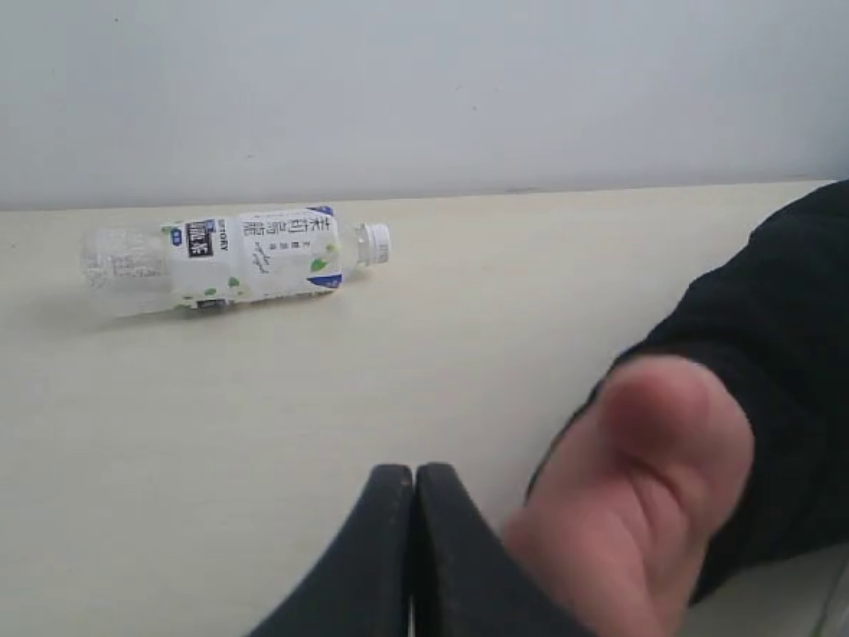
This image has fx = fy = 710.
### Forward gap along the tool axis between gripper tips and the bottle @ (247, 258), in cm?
About 37.6 centimetres along the axis.

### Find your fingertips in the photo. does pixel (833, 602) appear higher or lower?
Pixel (833, 602) is lower in the photo.

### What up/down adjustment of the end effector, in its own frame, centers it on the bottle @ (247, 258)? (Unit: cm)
The gripper should go 5.9 centimetres down.

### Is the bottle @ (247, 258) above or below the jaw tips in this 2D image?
In the 2D image, the bottle @ (247, 258) is above the jaw tips.

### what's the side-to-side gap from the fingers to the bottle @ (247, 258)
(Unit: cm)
11.0 centimetres to the left.

